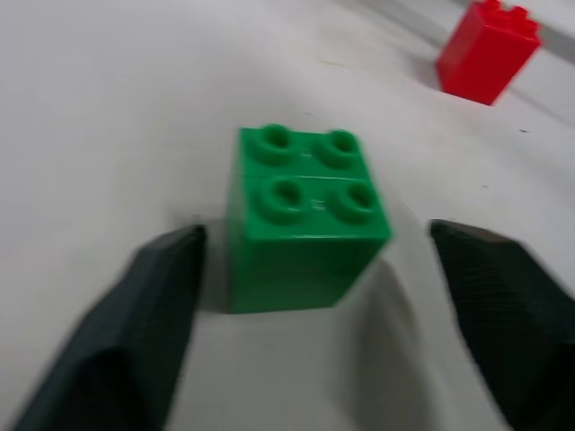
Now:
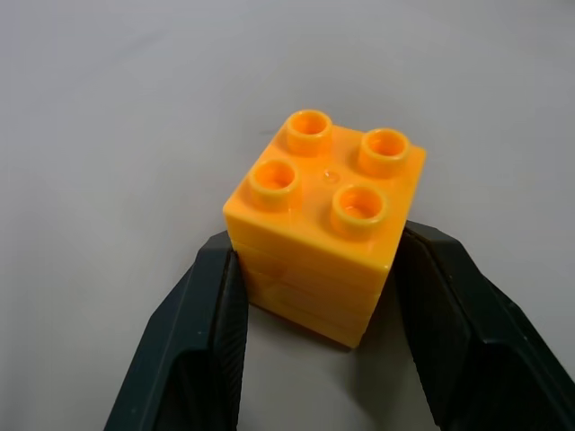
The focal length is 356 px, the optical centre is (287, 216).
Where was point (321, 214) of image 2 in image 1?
moved
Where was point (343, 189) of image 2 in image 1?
moved
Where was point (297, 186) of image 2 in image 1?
moved
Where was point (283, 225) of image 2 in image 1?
moved
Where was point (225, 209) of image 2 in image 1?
moved
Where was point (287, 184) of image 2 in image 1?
moved
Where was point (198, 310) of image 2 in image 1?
on the gripper
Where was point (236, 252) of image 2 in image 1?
on the gripper
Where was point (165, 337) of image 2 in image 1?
on the gripper
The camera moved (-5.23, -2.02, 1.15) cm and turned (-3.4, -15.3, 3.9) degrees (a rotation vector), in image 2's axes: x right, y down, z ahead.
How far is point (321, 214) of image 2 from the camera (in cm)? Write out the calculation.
Match in image 1: it moved, so can't triangulate
Depth ≈ 7.3 cm
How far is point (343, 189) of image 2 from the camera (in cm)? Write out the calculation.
Match in image 1: it moved, so can't triangulate
Depth ≈ 7.1 cm
